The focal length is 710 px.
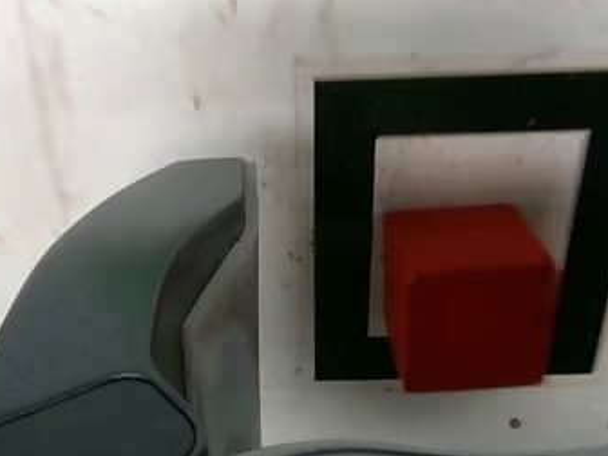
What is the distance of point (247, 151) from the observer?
0.666ft

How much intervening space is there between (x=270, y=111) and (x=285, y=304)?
0.06 meters

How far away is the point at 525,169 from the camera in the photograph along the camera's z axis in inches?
8.24

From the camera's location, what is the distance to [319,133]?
20.2 centimetres

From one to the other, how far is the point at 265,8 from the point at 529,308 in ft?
0.34

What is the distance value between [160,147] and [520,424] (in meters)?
0.16

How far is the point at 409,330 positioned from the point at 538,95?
0.07m

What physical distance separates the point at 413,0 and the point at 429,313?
0.08 m

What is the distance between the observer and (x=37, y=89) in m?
0.19

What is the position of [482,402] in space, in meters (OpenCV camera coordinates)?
(0.060, 0.060, 0.246)

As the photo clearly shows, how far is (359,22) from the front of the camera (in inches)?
7.44

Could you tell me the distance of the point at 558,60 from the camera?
196 millimetres

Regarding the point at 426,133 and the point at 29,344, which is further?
the point at 426,133

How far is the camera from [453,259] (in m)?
0.19

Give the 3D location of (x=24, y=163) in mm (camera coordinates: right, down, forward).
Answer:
(-82, -19, 201)

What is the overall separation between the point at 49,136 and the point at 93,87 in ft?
0.07

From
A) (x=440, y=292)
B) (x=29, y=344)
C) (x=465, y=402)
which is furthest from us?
(x=465, y=402)

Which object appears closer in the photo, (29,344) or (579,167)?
(29,344)

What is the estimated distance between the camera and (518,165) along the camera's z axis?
0.684 feet

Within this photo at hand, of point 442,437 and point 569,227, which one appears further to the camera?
point 442,437

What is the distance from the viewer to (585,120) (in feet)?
0.67

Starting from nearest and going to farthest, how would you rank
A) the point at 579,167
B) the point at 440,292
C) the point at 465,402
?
the point at 440,292 < the point at 579,167 < the point at 465,402

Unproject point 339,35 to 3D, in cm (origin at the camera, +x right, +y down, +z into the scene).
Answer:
(0.9, -5.1, 19.0)
